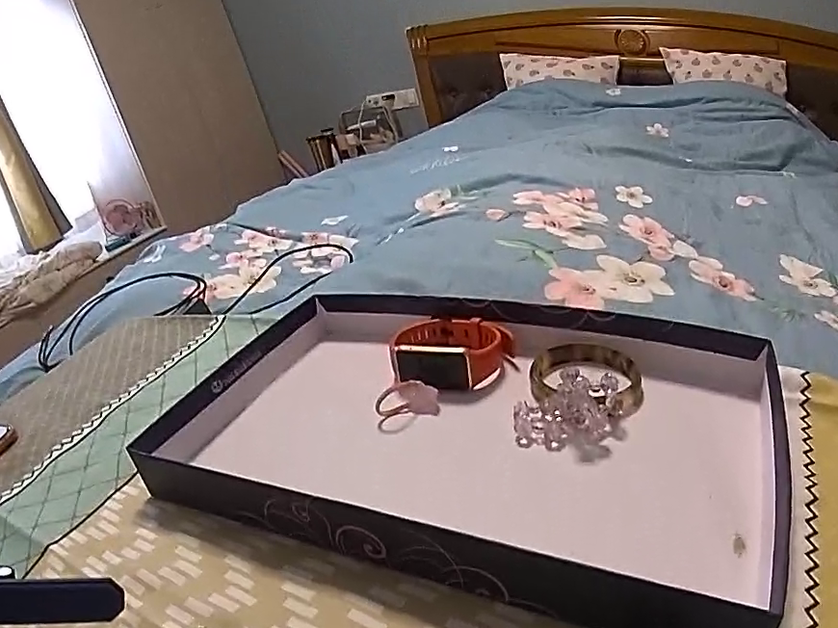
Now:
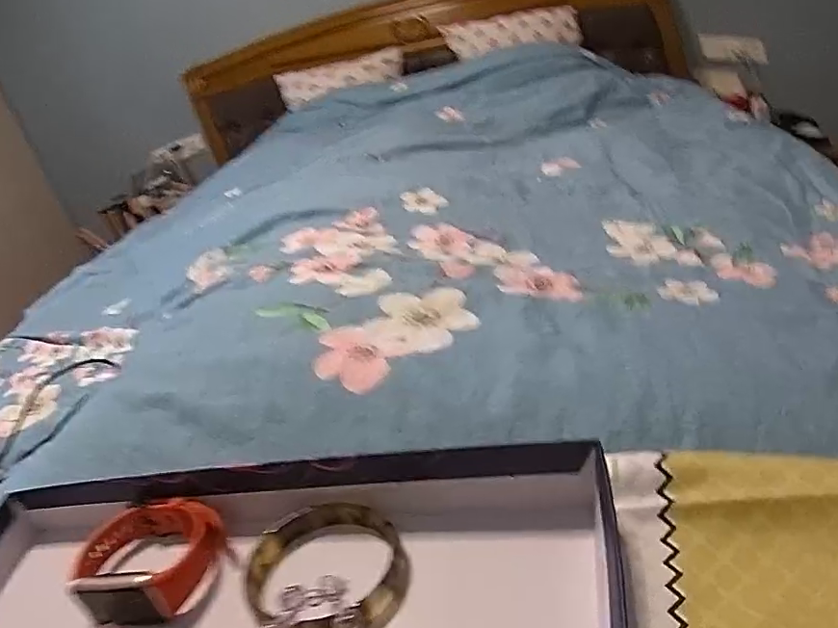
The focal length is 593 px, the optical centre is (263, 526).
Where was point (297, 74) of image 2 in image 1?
[520, 56]
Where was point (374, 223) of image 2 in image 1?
[591, 202]
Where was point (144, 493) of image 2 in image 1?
[444, 312]
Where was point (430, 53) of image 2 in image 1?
[646, 69]
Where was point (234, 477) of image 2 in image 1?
[525, 311]
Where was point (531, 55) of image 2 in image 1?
[739, 95]
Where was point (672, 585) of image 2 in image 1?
[806, 441]
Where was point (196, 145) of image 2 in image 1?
[410, 100]
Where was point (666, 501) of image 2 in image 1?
[805, 397]
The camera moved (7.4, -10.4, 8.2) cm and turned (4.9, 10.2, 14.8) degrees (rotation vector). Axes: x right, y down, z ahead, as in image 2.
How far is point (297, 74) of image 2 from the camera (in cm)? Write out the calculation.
In image 1: (520, 56)
Lens distortion: too large to triangulate
Depth by eye ≈ 160.6 cm
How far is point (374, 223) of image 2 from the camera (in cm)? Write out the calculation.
In image 1: (591, 202)
Lens distortion: too large to triangulate
Depth by eye ≈ 66.6 cm
